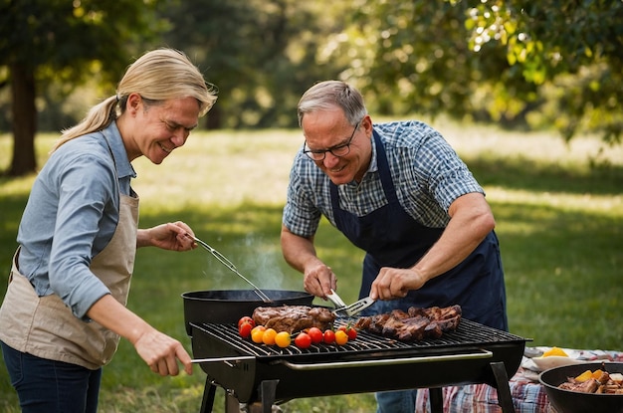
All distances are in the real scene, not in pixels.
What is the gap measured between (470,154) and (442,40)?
783cm

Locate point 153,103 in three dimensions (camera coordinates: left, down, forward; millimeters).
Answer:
(588, -386, 3275)

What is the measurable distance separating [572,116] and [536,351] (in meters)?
12.6

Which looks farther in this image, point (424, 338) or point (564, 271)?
point (564, 271)

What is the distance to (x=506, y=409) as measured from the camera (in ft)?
11.5

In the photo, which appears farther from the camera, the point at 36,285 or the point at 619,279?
the point at 619,279

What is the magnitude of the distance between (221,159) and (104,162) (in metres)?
18.2

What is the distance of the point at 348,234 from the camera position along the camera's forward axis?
449 centimetres

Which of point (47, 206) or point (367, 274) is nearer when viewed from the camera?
point (47, 206)

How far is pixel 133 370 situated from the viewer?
6.85m

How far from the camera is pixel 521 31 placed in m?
5.73

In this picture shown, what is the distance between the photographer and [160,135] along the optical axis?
10.8 feet

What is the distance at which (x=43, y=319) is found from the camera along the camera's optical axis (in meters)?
3.18

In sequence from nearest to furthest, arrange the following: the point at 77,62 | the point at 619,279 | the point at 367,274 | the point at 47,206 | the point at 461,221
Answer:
the point at 47,206
the point at 461,221
the point at 367,274
the point at 619,279
the point at 77,62

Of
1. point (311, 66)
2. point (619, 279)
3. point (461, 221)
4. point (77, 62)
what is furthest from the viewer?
point (311, 66)

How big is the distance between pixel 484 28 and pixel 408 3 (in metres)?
8.58

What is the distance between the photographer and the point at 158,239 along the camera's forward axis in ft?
13.0

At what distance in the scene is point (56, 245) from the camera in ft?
9.37

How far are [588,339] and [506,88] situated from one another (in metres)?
8.59

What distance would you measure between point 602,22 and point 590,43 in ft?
0.58

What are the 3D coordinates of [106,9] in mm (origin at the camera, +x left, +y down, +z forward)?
(3607, -3475, 15492)

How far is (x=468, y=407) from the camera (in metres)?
4.37

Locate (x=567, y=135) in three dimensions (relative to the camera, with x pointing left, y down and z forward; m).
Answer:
(-4.50, -1.24, 15.41)
